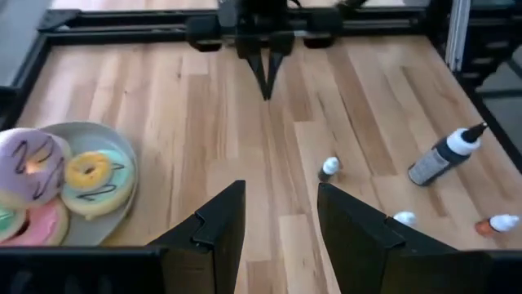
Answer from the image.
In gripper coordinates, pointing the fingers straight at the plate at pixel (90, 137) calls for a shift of 25.1 centimeters left and 5.4 centimeters down.
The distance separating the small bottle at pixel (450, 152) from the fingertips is 27.9 centimeters.
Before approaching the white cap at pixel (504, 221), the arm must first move 26.6 centimeters right and 12.5 centimeters down.
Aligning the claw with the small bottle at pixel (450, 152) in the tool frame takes 20.4 centimeters right and 5.0 centimeters down.
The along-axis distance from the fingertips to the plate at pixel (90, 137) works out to 25.0 centimeters.
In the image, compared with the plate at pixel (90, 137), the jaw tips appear lower.
